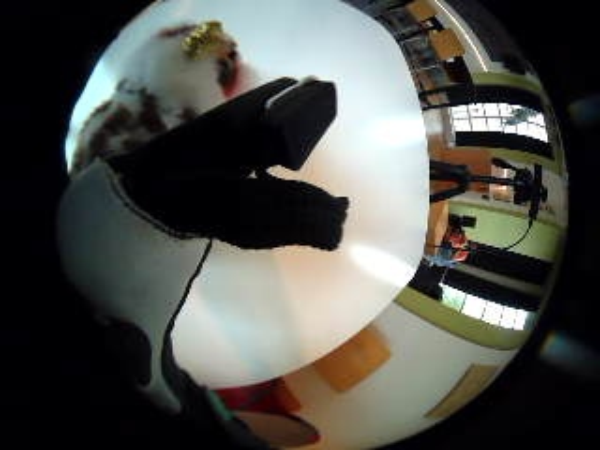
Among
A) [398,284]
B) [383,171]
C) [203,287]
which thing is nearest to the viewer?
[203,287]

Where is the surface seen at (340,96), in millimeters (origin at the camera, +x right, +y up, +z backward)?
(33, 110, -101)

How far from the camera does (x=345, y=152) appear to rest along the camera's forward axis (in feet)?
0.390

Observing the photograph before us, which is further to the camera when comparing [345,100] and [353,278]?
[353,278]

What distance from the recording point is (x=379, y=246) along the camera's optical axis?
17.9 cm

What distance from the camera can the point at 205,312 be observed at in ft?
0.330

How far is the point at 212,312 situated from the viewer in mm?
104

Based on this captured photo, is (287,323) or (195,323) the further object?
(287,323)

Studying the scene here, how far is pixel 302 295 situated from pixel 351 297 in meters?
0.090

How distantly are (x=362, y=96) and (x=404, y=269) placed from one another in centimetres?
31.7

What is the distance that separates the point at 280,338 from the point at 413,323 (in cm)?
80.8

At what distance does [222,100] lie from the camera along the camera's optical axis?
0.064 metres

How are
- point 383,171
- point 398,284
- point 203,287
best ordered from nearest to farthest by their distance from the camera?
point 203,287 → point 383,171 → point 398,284

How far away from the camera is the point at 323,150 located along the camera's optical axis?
0.110 metres

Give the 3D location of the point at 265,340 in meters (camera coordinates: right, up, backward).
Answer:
(-0.051, -0.161, -0.141)

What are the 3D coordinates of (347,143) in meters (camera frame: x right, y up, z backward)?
(0.040, 0.067, -0.117)

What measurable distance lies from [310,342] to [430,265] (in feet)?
6.247

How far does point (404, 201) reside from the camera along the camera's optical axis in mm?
181

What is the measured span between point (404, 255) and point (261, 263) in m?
0.259

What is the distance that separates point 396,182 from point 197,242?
0.729 ft

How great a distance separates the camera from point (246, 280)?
11.1 centimetres

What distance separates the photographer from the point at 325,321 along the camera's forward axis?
17.7cm

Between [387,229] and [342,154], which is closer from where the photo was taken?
[342,154]
